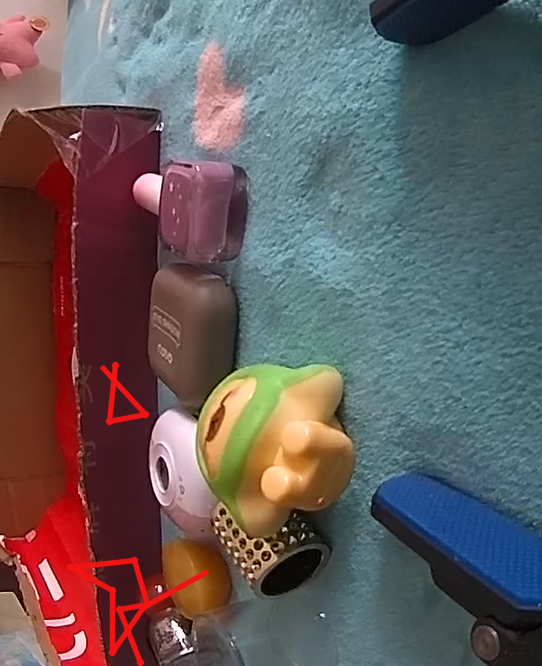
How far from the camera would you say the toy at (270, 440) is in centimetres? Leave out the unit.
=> 12.1
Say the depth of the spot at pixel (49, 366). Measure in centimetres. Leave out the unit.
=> 45.9
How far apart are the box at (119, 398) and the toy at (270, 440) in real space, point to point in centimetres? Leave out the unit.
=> 13.4
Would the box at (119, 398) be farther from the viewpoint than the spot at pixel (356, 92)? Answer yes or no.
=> Yes
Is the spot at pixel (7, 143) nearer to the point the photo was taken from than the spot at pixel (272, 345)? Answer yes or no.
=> No
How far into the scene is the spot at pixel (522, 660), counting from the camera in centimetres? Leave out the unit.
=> 6.1
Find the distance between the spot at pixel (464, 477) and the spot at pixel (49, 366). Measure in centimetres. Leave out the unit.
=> 43.2
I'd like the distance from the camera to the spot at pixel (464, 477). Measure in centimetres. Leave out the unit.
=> 10.4
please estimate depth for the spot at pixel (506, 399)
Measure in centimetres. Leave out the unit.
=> 9.5
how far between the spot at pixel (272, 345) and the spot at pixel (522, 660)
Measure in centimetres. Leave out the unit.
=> 12.0
